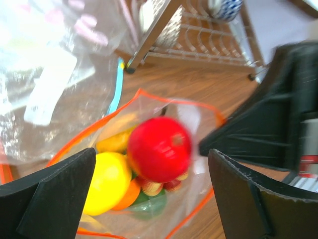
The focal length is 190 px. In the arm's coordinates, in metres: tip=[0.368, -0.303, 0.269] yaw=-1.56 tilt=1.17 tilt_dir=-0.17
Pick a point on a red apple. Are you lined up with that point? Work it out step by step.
Red apple: at (159, 150)
Going straight down, the gripper lands at: (122, 162)
Offset right in the picture ≈ 0.026 m
Offset up in the picture ≈ 0.011 m
Picture right, in the arm's axes = (cos(yaw), sin(yaw)) = (cos(-1.56), sin(-1.56)) = (0.011, -1.000)
Picture up, in the arm's axes = (-sin(yaw), cos(yaw)) = (1.000, 0.011)
Move = offset right * picture right + offset up * picture up = 0.026 * (0.011, -1.000) + 0.011 * (1.000, 0.011) = (0.011, -0.026) m
Goal = tip + move = (0.368, -0.303) + (0.011, -0.026) = (0.379, -0.329) m
Distance to move = sqrt(0.011^2 + (-0.026)^2) = 0.028 m
Lined up (within 0.02 m)? 0.028 >= 0.02, so no
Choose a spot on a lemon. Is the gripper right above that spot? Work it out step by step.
Lemon: at (105, 182)
Going straight down, the gripper lands at: (122, 162)
Offset right in the picture ≈ -0.019 m
Offset up in the picture ≈ -0.023 m
Picture right, in the arm's axes = (cos(yaw), sin(yaw)) = (cos(-1.56), sin(-1.56)) = (0.011, -1.000)
Picture up, in the arm's axes = (-sin(yaw), cos(yaw)) = (1.000, 0.011)
Move = offset right * picture right + offset up * picture up = -0.019 * (0.011, -1.000) + (-0.023) * (1.000, 0.011) = (-0.023, 0.019) m
Goal = tip + move = (0.368, -0.303) + (-0.023, 0.019) = (0.345, -0.284) m
Distance to move = sqrt((-0.023)^2 + 0.019^2) = 0.030 m
Lined up (within 0.02 m)? 0.030 >= 0.02, so no
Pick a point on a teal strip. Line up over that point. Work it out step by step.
Teal strip: at (117, 84)
Going straight down, the gripper lands at: (122, 162)
Offset right in the picture ≈ 0.009 m, after correcting for the viewing angle (in raw pixels, the point is left of the landing spot)
Offset up in the picture ≈ 0.167 m
Picture right, in the arm's axes = (cos(yaw), sin(yaw)) = (cos(-1.56), sin(-1.56)) = (0.011, -1.000)
Picture up, in the arm's axes = (-sin(yaw), cos(yaw)) = (1.000, 0.011)
Move = offset right * picture right + offset up * picture up = 0.009 * (0.011, -1.000) + 0.167 * (1.000, 0.011) = (0.167, -0.007) m
Goal = tip + move = (0.368, -0.303) + (0.167, -0.007) = (0.535, -0.310) m
Distance to move = sqrt(0.167^2 + (-0.007)^2) = 0.167 m
Lined up already (within 0.02 m)? 0.167 >= 0.02, so no
